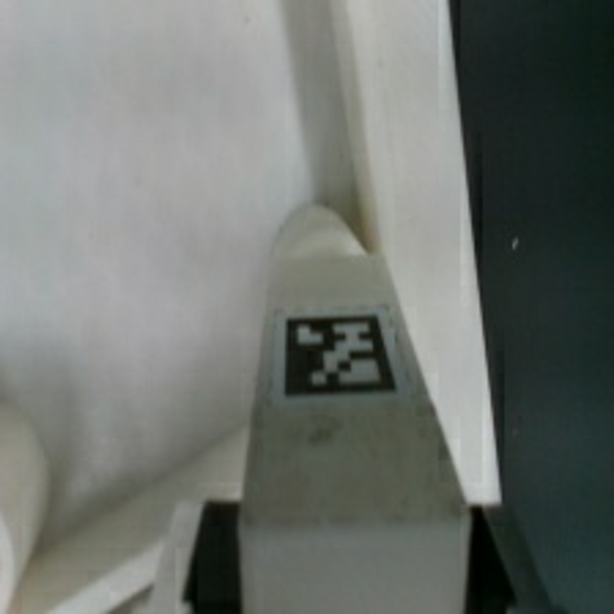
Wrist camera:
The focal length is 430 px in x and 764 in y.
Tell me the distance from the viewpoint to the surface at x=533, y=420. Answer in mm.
174 mm.
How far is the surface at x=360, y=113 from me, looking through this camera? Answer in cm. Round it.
12 cm.
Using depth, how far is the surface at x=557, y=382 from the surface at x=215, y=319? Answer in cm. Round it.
13 cm.
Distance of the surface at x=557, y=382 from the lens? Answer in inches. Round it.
7 in.
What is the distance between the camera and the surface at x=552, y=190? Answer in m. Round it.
0.16 m.
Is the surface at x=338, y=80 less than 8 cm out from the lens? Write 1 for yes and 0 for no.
0
